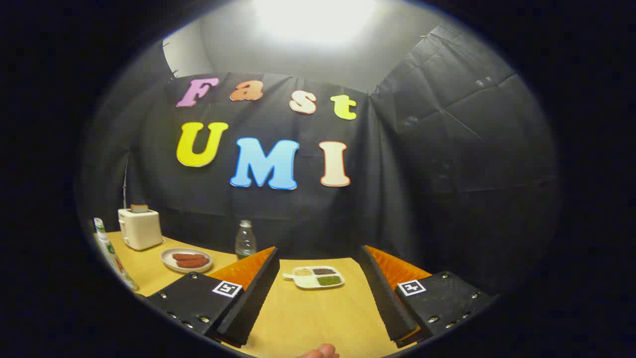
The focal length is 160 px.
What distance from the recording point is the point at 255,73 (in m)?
0.818

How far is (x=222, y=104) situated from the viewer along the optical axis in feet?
2.357

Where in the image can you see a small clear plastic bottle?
(245, 240)

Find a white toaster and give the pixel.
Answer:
(140, 228)

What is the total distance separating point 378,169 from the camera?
896mm

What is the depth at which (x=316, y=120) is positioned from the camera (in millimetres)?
885

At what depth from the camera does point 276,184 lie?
0.761 metres

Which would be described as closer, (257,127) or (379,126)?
(257,127)

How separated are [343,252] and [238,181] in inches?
26.87

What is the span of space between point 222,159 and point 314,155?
478 millimetres

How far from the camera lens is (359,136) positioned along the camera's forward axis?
954mm

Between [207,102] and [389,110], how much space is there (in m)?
1.189

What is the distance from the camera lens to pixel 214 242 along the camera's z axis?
2.035 feet

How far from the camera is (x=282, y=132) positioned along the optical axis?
2.667ft

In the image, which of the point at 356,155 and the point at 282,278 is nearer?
the point at 282,278

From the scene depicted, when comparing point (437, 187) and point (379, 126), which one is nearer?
point (437, 187)

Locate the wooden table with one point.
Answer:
[307, 313]

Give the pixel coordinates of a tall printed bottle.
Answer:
(112, 253)

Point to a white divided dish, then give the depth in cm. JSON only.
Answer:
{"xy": [313, 276], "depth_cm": 41.1}

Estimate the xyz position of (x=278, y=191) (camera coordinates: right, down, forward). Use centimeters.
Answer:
(-21.5, 3.4, 75.9)

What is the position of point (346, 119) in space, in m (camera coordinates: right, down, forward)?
(0.147, -0.479, 0.950)

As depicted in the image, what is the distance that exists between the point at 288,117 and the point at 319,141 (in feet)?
0.792
